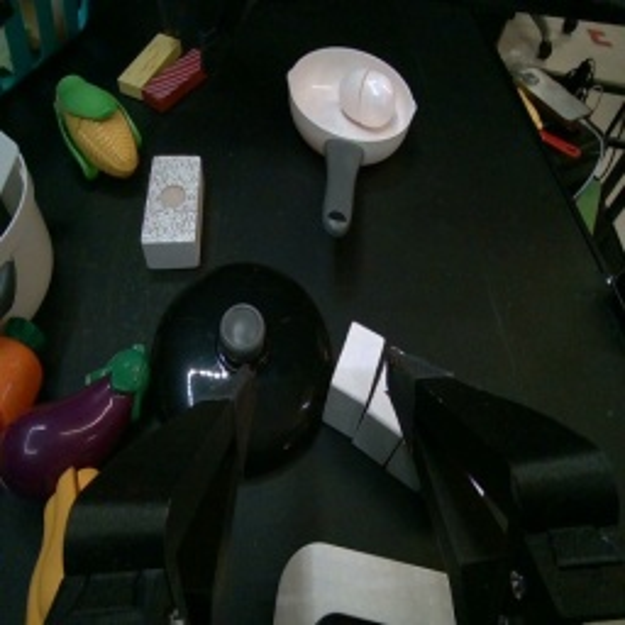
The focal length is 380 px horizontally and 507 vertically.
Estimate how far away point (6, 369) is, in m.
0.19
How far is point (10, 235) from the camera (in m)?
0.20
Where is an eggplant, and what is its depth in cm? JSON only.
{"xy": [86, 416], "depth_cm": 18.6}
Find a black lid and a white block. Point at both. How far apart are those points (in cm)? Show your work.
Black lid: at (240, 355), depth ≈ 21.4 cm
White block: at (172, 208), depth ≈ 27.1 cm
Offset in the image plane ≈ 9.5 cm
Depth offset = 27.1 - 21.4 = 5.7 cm
Straight-line distance = sqrt(offset in the image plane^2 + depth offset^2) = sqrt(9.5^2 + 5.7^2) = 11.1 cm
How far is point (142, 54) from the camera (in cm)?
37.8
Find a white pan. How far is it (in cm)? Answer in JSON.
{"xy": [318, 96], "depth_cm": 37.9}
